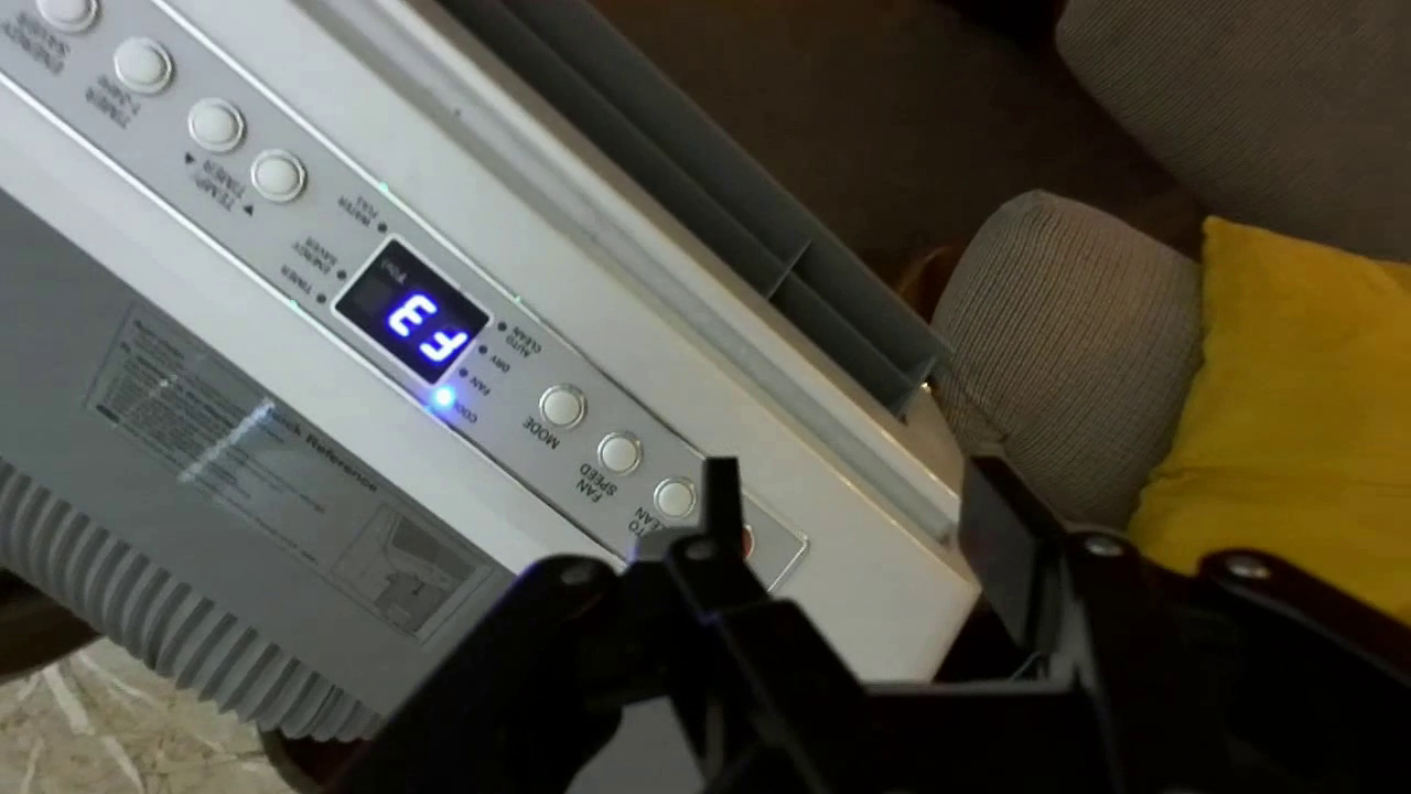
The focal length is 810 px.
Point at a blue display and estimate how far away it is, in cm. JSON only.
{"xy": [409, 310], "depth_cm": 26.5}
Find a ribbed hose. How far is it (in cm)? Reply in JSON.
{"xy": [95, 575], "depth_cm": 47.3}
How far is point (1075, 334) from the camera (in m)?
0.634
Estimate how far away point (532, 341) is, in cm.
27.3
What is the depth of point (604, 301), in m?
0.277
